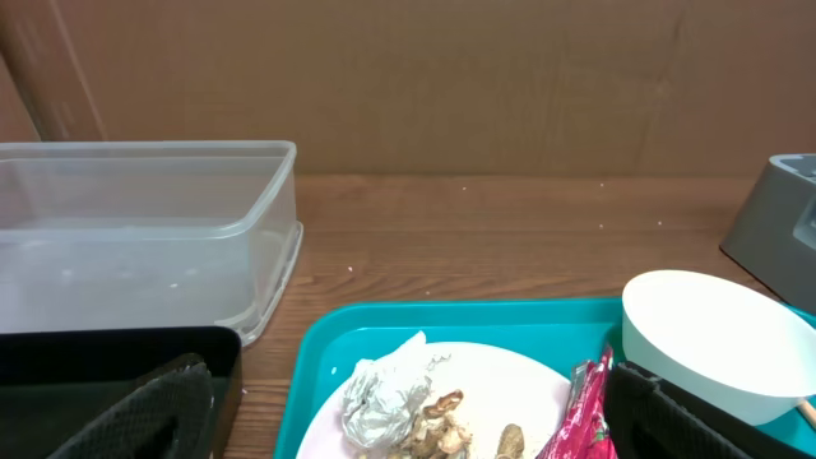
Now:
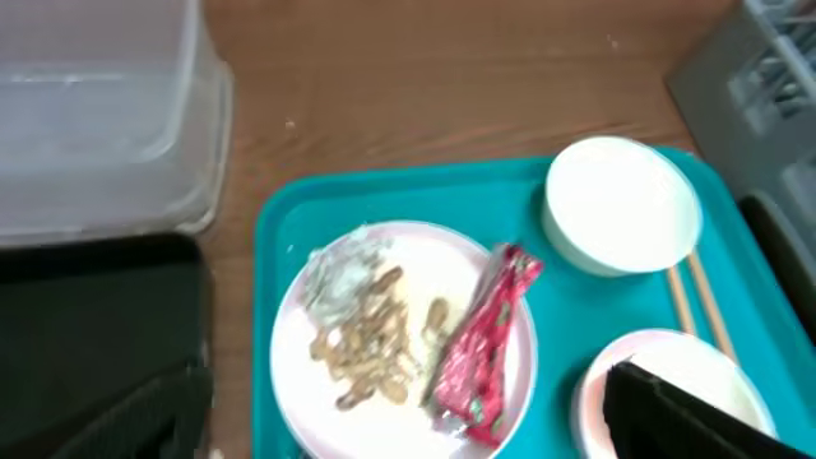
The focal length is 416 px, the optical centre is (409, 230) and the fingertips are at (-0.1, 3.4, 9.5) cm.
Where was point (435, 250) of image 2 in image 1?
[505, 373]
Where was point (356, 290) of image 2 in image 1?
[407, 400]
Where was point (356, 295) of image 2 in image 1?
[407, 406]
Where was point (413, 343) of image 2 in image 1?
out of view
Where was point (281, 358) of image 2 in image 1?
out of view
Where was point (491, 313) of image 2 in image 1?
[584, 425]
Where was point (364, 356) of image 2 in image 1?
out of view
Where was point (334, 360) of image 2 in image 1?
out of view
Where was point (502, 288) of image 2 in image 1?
[594, 398]
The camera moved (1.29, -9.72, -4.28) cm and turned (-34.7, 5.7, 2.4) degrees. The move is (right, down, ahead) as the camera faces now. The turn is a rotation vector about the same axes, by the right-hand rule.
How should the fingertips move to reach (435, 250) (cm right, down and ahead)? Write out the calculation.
Same point in image 1: (505, 373)
Lens distortion: small
With the camera's turn undone = (505, 373) rotated by (34.7, -5.7, -2.4) degrees = (460, 109)
Disparity in y = 109 − 250 = -141 px
Pixels from centre = 109 − 230 = -121 px
Depth = (focal length × move down − pixels from centre × move ahead) ÷ disparity = (416 × (-9.72) − (-121) × (-4.28)) ÷ (-141) = (-4043.52 − 517.88) ÷ (-141) = -4561.4 ÷ (-141) = 32.4 cm
Right of the camera = (x − centre x) × depth ÷ focal length = (435 − 409) × 32.4 ÷ 416 = 2.0 cm
Down from the camera = (y − centre y) × depth ÷ focal length = (250 − 230) × 32.4 ÷ 416 = 1.6 cm
From the fingertips = (right, down, depth) − fingertips = (2.0, 1.6, 32.4) − (-0.1, 3.4, 9.5) = (2.1, -1.8, 22.9) cm
Between the fingers? no
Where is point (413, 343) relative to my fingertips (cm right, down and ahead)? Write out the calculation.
Same point in image 1: out of view, so can't triangulate
Estimated depth ≈ 29.2 cm
Right of the camera = (x − centre x) × depth ÷ focal length = (413 − 409) × 29.2 ÷ 416 = 0.3 cm
Down from the camera = (y − centre y) × depth ÷ focal length = (343 − 230) × 29.2 ÷ 416 = 7.9 cm
From the fingertips = (right, down, depth) − fingertips = (0.3, 7.9, 29.2) − (-0.1, 3.4, 9.5) = (0.4, 4.5, 19.7) cm
Between the fingers? no
